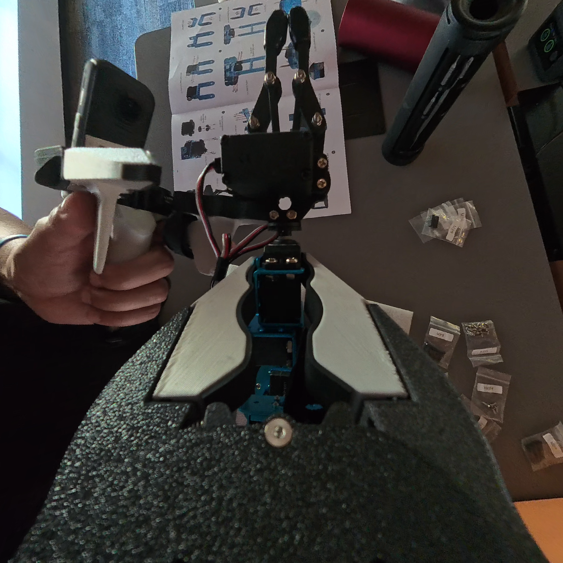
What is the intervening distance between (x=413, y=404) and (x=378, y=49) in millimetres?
491

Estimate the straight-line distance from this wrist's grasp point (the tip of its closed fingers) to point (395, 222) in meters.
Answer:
0.274

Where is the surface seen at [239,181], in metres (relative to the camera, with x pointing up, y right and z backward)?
(0.047, -0.020, -0.110)

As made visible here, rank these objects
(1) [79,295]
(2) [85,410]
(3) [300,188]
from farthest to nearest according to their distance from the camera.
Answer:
(2) [85,410] → (1) [79,295] → (3) [300,188]

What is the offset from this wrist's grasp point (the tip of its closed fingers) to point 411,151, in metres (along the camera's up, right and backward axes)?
(0.169, 0.184, -0.181)

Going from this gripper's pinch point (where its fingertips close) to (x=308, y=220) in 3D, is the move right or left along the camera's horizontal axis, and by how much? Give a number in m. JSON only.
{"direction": "right", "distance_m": 0.043}

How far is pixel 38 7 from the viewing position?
5.293 feet

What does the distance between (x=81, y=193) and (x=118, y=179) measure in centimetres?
7.7

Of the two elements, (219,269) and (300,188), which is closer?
(300,188)

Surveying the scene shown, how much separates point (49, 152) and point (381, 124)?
1.351 feet

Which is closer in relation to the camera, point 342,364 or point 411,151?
point 342,364

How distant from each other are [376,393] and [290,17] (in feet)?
0.596

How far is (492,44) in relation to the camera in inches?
7.61

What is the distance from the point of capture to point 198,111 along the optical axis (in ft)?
1.326

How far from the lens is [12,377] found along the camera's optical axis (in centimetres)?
20.4

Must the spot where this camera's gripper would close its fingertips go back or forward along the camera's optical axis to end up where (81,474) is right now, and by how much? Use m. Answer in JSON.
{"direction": "back", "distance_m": 0.104}

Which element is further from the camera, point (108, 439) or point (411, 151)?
point (411, 151)

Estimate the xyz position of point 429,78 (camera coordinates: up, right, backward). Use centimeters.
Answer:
(20.1, 14.7, -23.4)

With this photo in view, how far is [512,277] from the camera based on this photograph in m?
0.327

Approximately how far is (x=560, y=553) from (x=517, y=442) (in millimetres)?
98

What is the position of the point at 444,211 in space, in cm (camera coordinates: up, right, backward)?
(10.1, 23.7, -34.2)

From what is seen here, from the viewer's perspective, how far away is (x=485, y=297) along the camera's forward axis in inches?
12.93

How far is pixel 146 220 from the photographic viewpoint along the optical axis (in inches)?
7.10

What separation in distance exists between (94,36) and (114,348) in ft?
8.843

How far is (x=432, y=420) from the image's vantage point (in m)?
0.057

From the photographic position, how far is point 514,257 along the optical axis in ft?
1.081

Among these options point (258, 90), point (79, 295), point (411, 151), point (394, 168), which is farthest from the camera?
point (258, 90)
